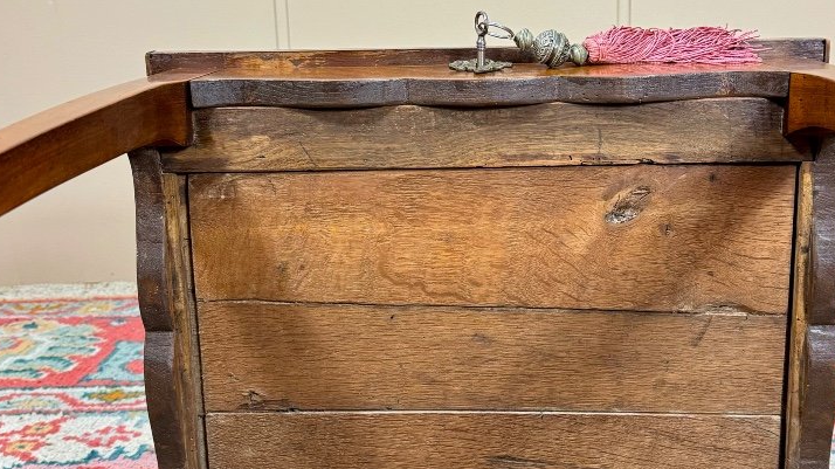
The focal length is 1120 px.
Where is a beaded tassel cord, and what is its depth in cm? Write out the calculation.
Pixel: (616, 45)
Endpoints: (450, 62), (754, 48)
Size in the image = sqrt((754 - 450)^2 + (62 - 48)^2) = 304 px
Real size: about 21.0 cm
Distance from the camera = focal length * real size / size in the image = 1120 * 21.0 / 304 = 77.4 cm
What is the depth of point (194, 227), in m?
0.727
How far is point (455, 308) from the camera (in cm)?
73.5
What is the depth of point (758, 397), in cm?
73.7
